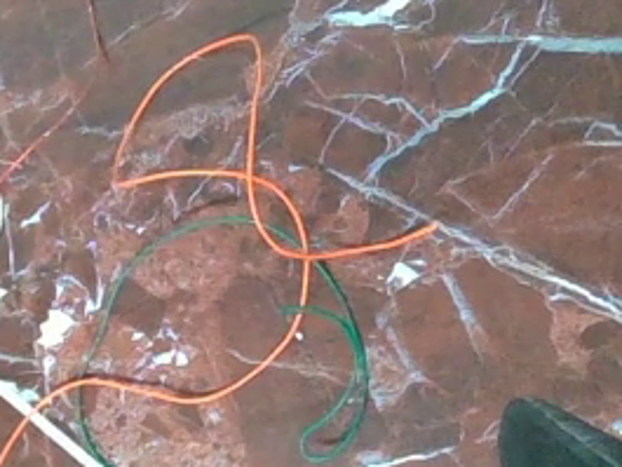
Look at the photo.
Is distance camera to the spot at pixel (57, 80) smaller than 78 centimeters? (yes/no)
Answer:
Yes.
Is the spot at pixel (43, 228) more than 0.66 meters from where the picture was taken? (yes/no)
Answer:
No.
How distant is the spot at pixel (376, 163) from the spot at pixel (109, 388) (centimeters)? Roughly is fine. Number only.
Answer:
16
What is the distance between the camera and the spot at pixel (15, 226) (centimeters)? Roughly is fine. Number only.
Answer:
45
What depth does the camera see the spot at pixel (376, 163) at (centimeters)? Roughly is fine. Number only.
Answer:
39
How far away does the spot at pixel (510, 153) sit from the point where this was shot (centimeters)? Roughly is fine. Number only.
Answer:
37
